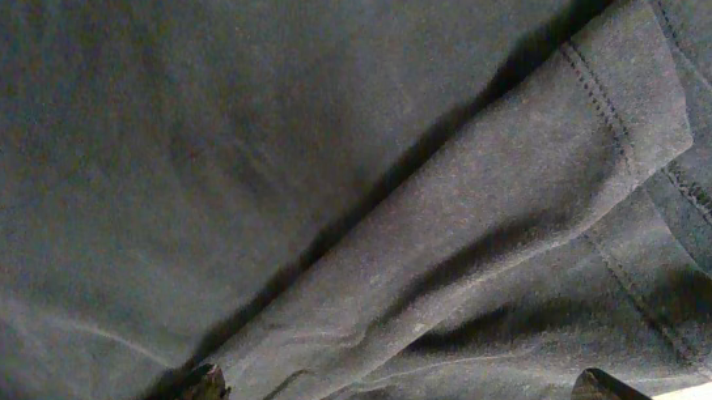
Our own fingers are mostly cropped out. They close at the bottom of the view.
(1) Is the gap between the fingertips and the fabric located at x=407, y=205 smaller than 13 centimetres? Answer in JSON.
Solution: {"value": true}
